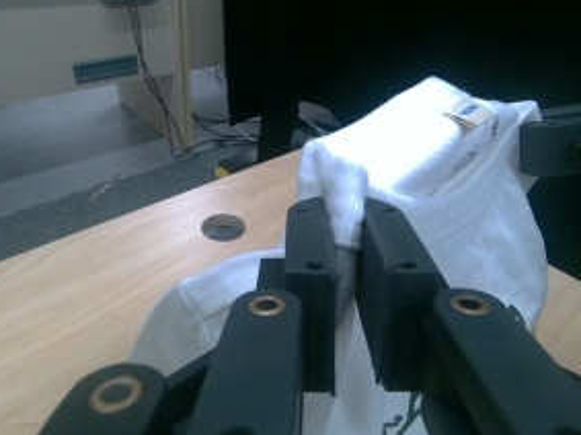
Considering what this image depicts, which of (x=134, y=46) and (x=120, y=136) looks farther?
(x=120, y=136)

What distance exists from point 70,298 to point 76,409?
39.5cm

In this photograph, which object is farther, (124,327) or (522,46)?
(522,46)

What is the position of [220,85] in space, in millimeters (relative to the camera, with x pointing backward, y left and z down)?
(-2261, 355, -675)

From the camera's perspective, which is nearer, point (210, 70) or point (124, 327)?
point (124, 327)

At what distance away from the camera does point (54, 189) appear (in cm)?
146.2

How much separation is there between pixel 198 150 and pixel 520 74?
3.770ft

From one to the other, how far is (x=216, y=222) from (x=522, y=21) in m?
0.92

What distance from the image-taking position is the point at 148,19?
1432 millimetres

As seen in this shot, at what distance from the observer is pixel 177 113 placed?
5.502ft

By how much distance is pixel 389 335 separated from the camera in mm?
75

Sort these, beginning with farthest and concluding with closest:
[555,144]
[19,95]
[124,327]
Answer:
[19,95] > [124,327] > [555,144]

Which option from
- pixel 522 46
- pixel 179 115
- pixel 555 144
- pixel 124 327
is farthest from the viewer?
pixel 179 115

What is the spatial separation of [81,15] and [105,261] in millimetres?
1131

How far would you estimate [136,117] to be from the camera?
6.282ft

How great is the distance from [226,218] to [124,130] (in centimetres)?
147.7

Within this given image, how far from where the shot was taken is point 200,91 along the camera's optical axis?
7.137 feet

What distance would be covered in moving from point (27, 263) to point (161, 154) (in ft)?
4.34

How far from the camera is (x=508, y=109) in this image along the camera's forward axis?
18.5 centimetres

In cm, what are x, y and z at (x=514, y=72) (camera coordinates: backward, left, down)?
(-107.0, -54.6, -35.3)

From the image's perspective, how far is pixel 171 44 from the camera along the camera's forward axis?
1.53 metres

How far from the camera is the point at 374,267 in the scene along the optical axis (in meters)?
0.08

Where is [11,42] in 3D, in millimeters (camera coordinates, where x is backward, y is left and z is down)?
(-1202, 761, -479)
